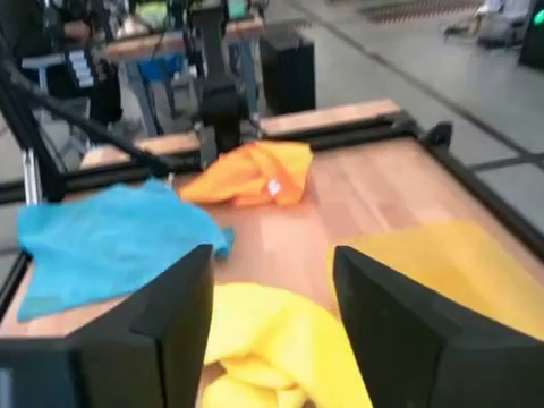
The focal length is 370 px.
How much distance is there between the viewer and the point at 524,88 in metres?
2.56

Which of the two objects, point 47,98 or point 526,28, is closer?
point 47,98

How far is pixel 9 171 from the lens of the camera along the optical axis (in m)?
2.42

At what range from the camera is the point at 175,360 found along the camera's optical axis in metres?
0.07

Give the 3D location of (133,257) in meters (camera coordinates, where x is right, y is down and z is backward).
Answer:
(-0.211, 0.082, -0.543)

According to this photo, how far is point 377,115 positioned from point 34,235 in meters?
0.70

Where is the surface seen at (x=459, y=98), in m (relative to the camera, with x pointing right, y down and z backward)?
(1.255, -0.712, -2.538)

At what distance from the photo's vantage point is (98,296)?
19.27 inches

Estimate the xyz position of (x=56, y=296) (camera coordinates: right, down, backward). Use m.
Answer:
(-0.306, 0.131, -0.496)

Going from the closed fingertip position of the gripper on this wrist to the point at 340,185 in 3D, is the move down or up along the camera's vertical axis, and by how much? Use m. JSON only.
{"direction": "up", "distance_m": 0.050}

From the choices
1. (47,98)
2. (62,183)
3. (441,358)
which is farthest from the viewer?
(62,183)

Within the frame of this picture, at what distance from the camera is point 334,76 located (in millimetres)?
3075

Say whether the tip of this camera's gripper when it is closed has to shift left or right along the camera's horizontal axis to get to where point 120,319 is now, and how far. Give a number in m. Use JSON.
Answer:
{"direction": "left", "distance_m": 0.028}

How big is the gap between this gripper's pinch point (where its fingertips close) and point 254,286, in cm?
35.4

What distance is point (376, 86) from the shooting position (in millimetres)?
2822

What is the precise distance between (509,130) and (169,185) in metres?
2.17

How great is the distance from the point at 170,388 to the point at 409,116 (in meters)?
0.79

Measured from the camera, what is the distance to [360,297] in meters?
0.09

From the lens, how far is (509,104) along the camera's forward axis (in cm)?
239.7

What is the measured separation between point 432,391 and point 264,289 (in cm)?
38.8

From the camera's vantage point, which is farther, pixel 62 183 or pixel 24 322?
pixel 62 183

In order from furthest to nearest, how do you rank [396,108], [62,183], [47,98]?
1. [396,108]
2. [62,183]
3. [47,98]

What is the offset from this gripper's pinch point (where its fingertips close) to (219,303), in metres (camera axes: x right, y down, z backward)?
(-0.066, 0.102, -0.329)

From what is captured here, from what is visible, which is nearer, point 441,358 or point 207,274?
point 441,358

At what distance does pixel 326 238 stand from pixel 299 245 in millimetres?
41

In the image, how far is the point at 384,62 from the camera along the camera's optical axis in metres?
3.18

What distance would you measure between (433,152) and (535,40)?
2797 millimetres
